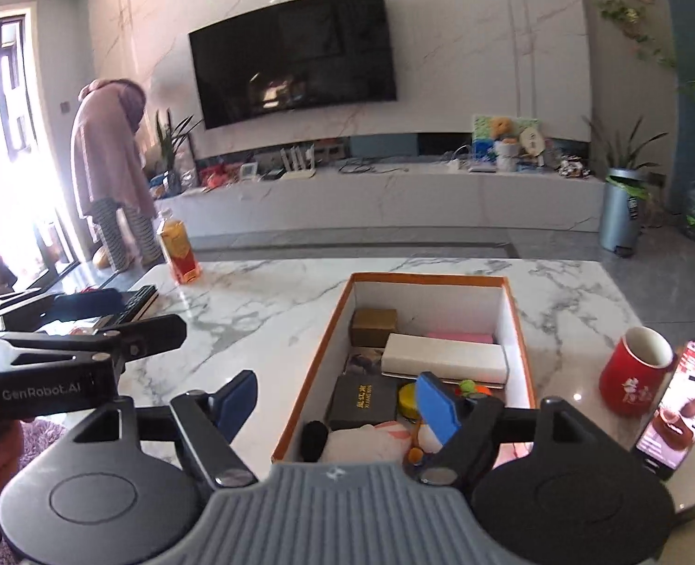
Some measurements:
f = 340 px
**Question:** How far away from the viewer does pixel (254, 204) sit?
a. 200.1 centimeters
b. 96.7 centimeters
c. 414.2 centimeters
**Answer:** a

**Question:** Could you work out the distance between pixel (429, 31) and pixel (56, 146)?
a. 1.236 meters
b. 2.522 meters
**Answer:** b

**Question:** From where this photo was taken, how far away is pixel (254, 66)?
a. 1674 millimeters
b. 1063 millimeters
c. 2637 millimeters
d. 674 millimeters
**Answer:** a

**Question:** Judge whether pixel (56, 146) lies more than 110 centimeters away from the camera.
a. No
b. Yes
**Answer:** b

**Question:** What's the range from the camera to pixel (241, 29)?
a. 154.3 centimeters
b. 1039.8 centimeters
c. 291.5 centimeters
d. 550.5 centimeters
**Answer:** a

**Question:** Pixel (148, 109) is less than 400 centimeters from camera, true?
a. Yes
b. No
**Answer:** a

